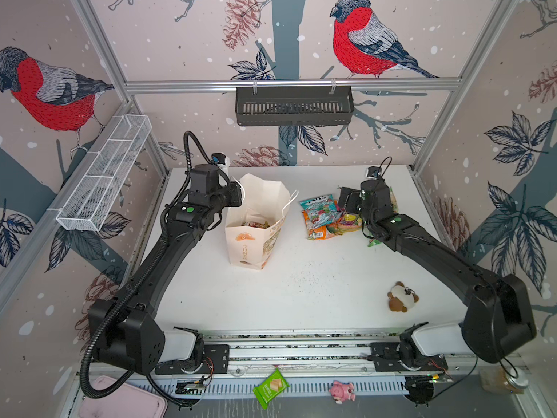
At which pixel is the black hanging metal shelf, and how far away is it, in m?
(259, 105), 0.958 m
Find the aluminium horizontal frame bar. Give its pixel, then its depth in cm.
(320, 82), 94.4 cm
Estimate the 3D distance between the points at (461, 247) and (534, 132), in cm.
46.7
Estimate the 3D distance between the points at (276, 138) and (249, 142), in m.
0.123
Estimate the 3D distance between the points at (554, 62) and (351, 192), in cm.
55.3
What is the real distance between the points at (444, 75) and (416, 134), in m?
0.257
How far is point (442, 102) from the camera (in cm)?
101.7
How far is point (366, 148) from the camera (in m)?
1.198
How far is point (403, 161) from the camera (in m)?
1.244
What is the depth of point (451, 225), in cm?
102.6
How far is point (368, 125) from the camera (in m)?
1.106
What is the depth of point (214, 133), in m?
1.124
